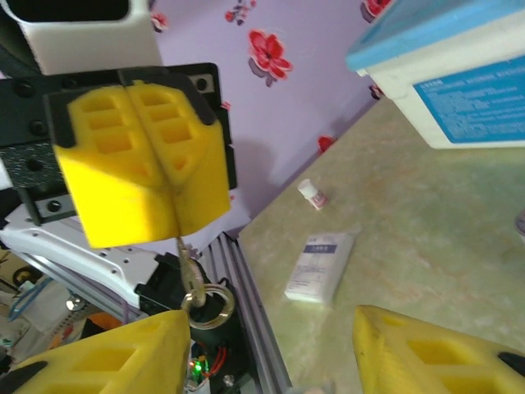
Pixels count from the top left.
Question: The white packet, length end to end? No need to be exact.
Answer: Approximately 98 millimetres

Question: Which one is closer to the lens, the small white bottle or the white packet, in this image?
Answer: The white packet

